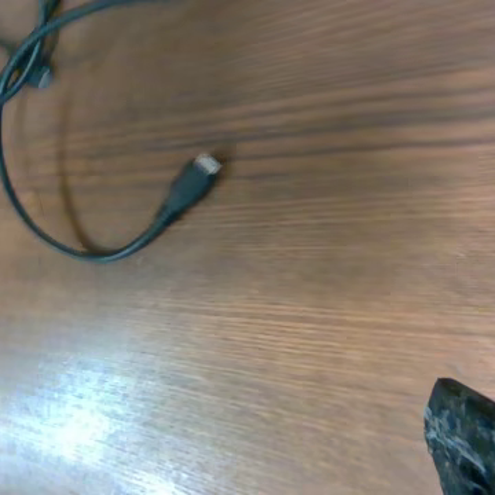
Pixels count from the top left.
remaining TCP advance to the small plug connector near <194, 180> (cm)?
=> 15.3 centimeters
